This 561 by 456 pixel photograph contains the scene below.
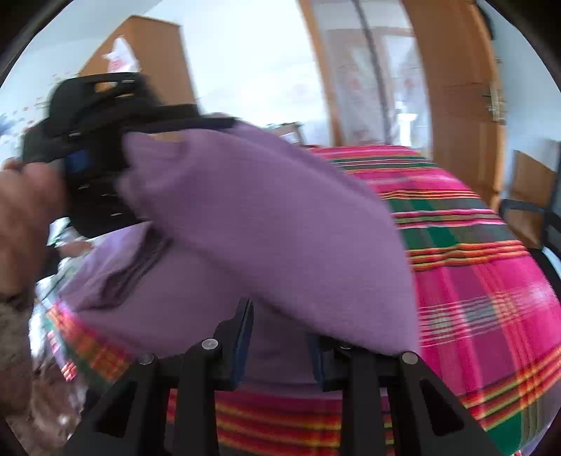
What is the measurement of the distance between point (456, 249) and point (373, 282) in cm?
15.1

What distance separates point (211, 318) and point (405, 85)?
194.3 cm

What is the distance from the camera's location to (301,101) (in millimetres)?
1225

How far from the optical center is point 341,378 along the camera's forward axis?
0.063 m

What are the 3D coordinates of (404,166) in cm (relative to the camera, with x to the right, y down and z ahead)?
(25.7, -16.3, 36.6)

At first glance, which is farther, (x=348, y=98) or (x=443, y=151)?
(x=348, y=98)

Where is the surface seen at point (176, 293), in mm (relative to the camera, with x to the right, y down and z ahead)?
(-98, 45, 187)

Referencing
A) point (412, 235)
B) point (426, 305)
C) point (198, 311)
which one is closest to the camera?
point (426, 305)

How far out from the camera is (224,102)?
1.332 m

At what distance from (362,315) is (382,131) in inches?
72.20

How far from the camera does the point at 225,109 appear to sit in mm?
1362

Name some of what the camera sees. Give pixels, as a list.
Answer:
- plaid blanket (473, 281)
- purple garment (267, 225)

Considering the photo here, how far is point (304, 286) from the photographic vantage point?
0.256ft

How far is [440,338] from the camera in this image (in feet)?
0.334

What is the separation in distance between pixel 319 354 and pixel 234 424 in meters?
0.073

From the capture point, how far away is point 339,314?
76 mm

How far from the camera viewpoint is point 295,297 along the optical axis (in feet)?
0.251

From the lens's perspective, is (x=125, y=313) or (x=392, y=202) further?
(x=392, y=202)
